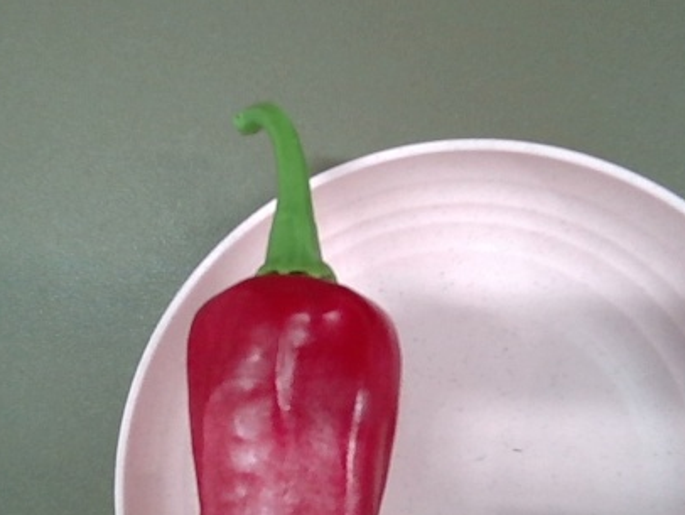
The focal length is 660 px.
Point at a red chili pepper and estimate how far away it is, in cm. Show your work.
Position in the image: (292, 358)
Edge pixels: (191, 422), (393, 422)
Size in the image = 393 - 191 = 202 px
Physical size: about 3.4 cm
Depth = focal length * physical size / size in the image = 660 * 3.4 / 202 = 11.1 cm
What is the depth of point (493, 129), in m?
0.199
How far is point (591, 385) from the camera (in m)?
0.192
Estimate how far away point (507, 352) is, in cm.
19.5
